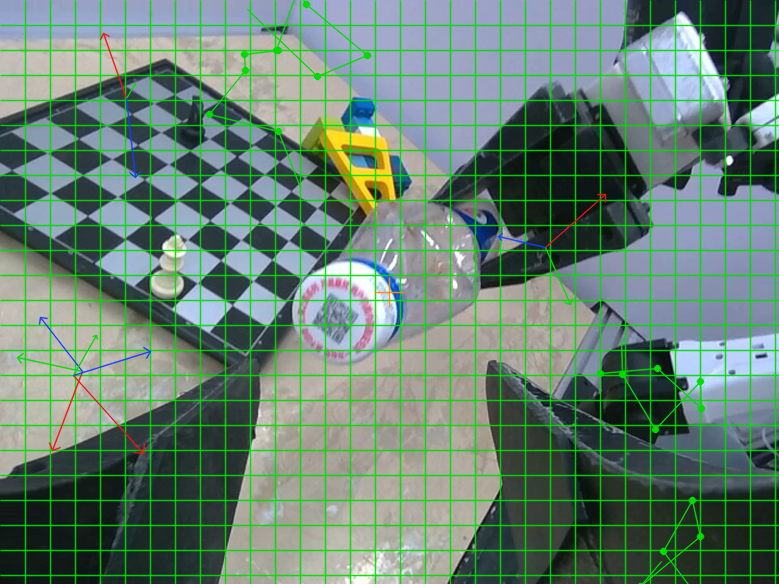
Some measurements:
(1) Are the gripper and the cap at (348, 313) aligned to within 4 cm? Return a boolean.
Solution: True
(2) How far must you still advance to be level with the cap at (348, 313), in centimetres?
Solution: 0.7 cm
